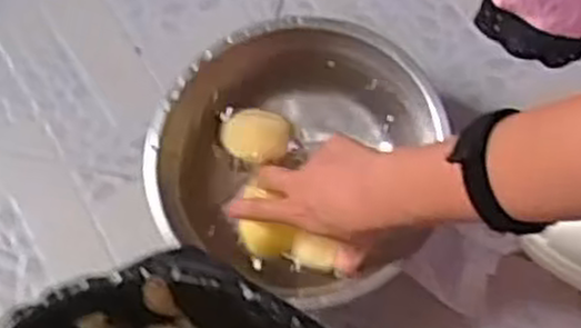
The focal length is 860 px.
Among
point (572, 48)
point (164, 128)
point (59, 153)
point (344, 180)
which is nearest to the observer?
point (572, 48)

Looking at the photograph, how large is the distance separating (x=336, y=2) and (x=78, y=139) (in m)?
0.262

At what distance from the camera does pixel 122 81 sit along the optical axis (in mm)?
780

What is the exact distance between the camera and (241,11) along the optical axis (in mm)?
792

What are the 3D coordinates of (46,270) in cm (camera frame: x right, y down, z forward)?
(-20.1, 8.8, 72.2)

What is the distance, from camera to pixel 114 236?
72.7cm

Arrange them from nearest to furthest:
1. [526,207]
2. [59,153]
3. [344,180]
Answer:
[526,207], [344,180], [59,153]

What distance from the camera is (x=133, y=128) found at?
76.3 centimetres

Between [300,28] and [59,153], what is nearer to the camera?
[300,28]

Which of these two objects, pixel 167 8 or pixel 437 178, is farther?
pixel 167 8

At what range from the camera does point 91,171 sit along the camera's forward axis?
29.75 inches

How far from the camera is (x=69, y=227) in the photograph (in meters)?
0.737

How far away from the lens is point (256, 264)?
27.29 inches

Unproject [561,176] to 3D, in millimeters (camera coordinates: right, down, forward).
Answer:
(132, 6, 415)

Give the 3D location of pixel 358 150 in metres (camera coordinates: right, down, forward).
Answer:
(0.047, -0.009, 0.598)

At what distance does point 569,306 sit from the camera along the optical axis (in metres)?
0.667

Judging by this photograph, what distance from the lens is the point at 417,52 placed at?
0.774 metres

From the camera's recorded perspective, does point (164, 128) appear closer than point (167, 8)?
Yes

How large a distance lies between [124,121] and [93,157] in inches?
1.61

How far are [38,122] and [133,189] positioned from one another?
11.4 centimetres

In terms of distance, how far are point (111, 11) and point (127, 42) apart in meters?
0.036

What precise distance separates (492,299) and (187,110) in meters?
0.286

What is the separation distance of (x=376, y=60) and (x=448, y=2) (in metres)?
0.128
